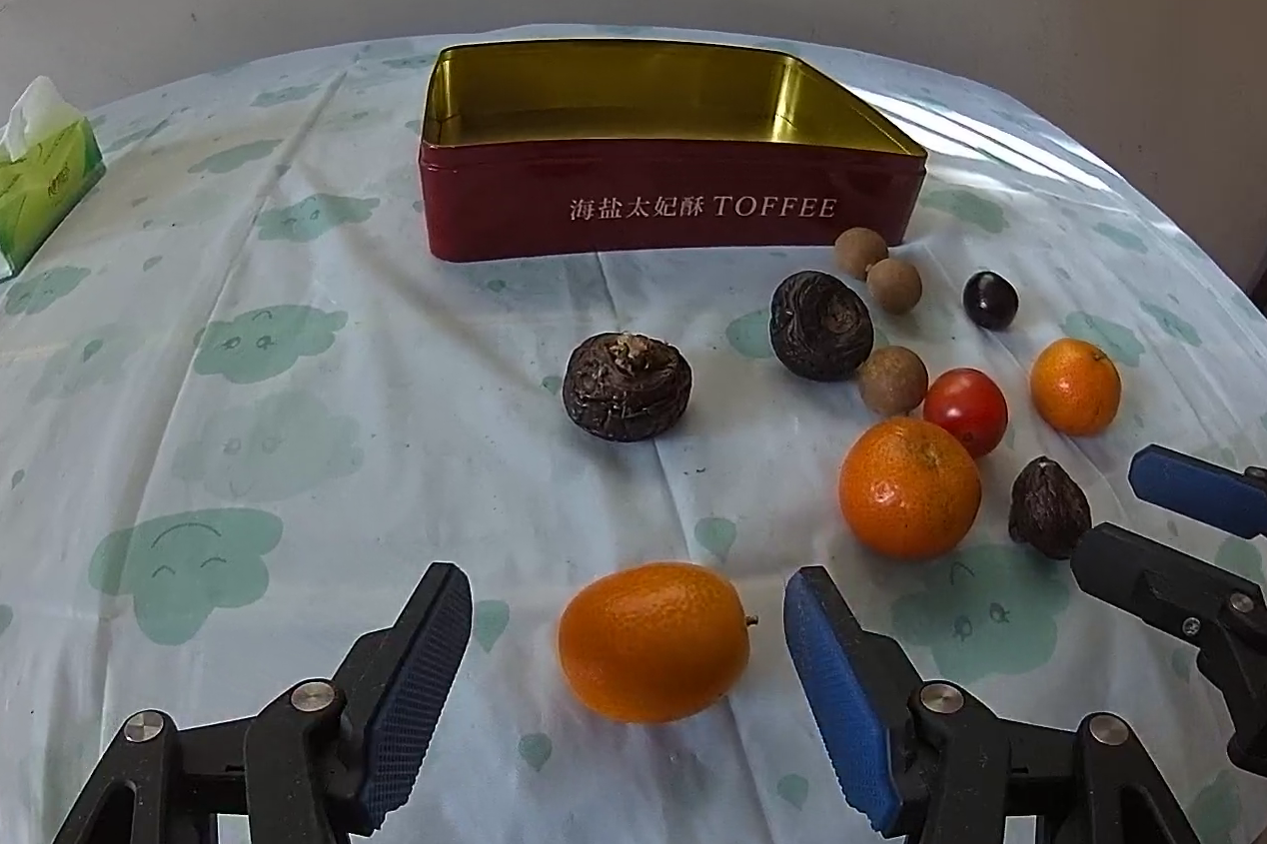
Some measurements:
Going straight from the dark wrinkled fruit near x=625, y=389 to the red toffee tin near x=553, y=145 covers 10.6 cm.
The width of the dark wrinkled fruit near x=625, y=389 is 3.7 cm.
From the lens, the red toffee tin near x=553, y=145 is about 21.4 cm away.
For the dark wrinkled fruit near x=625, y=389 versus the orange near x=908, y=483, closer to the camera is the orange.
